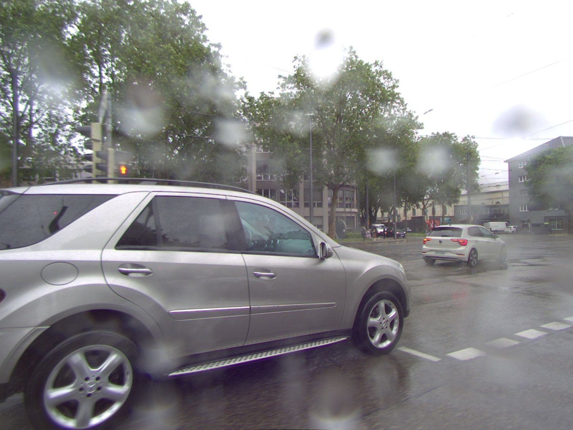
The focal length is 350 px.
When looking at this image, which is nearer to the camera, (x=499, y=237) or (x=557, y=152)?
(x=499, y=237)

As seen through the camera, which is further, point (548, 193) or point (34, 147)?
point (548, 193)

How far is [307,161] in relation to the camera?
38.4 m

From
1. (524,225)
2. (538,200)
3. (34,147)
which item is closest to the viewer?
(34,147)

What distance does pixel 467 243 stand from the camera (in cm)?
1191

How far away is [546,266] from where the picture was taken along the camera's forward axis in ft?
37.8

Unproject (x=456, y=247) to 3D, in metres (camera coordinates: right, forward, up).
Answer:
(5.60, 11.55, -1.02)

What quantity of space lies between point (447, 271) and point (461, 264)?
1.76 feet

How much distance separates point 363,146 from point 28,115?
3274 cm

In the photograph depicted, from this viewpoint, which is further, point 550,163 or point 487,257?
point 550,163

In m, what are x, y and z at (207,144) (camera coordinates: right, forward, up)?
(-8.34, 37.59, 7.18)

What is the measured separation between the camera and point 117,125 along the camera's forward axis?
75.2 ft

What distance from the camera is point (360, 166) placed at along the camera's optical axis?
42116mm

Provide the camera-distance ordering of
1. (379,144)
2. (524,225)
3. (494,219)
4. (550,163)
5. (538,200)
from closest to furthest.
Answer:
(379,144)
(550,163)
(538,200)
(524,225)
(494,219)

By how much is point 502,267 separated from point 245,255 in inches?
419

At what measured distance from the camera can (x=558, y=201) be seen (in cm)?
5647

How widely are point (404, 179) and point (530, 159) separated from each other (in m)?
23.6

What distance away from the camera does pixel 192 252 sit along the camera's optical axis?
284cm

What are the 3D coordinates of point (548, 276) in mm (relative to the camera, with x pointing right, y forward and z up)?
(6928, 9281, -1564)

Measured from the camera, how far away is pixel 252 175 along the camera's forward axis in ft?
171

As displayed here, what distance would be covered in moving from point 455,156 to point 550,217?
2559 cm

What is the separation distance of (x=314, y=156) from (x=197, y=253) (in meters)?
35.9

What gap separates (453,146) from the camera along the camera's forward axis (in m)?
61.2
